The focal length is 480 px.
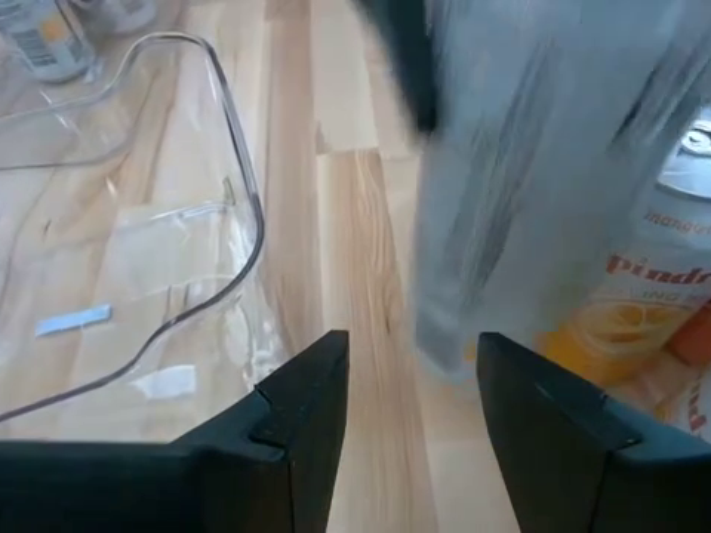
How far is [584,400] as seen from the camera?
0.230 feet

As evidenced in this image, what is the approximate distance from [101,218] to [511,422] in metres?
0.312

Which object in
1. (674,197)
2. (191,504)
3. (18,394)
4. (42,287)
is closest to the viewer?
(191,504)

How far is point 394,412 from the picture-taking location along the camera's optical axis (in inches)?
8.84

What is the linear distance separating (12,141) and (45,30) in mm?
93

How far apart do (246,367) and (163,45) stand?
13.82 inches

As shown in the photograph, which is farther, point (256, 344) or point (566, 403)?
point (256, 344)

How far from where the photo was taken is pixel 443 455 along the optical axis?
0.693 feet

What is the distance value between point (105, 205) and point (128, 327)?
10.6 centimetres

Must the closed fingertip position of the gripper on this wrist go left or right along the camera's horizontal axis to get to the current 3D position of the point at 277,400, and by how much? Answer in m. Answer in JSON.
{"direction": "left", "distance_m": 0.026}

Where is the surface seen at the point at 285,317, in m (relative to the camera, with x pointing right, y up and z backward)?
(-0.038, -0.028, -0.261)

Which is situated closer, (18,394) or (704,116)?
(704,116)

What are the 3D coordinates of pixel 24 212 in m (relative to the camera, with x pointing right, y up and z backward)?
(-0.223, 0.036, -0.330)

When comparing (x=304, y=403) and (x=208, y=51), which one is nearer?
(x=304, y=403)

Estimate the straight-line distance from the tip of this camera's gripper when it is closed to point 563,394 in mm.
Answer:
41

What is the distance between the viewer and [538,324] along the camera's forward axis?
150 mm

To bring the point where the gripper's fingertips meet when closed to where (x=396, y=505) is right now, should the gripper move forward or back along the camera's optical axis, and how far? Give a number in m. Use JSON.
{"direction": "forward", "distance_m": 0.093}

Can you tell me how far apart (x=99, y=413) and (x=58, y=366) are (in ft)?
0.135

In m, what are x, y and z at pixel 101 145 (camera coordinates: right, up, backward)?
(-0.191, 0.091, -0.367)

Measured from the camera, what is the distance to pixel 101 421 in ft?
0.777

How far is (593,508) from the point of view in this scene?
0.059 meters

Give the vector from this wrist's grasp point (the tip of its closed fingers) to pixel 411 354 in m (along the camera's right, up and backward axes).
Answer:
(0.014, -0.024, -0.132)

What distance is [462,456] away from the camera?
0.210 m

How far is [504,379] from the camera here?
0.088 m

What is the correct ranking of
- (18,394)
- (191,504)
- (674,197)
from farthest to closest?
(18,394) → (674,197) → (191,504)

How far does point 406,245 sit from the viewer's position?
0.926 feet

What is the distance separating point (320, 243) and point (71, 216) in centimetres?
17.2
